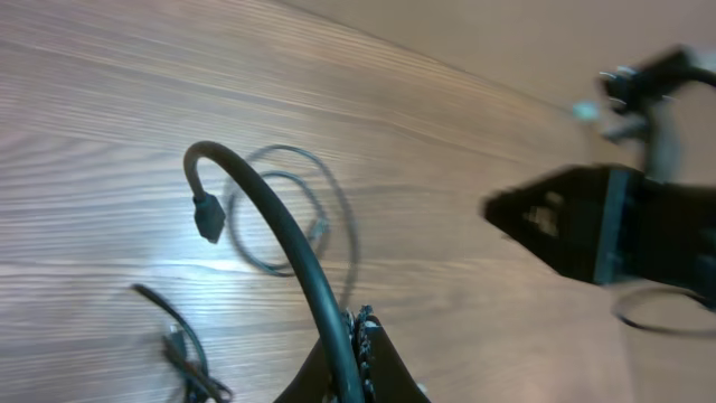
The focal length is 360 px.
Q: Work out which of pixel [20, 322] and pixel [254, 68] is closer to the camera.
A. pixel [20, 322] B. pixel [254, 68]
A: A.
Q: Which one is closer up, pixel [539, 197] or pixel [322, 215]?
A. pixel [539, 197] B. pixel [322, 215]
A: A.
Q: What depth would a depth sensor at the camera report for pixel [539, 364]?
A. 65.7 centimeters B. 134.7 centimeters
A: A.
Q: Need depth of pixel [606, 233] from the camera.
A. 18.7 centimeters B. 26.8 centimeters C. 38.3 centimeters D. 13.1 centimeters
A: A.
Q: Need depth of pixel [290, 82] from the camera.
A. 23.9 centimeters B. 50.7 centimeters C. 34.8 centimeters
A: B.
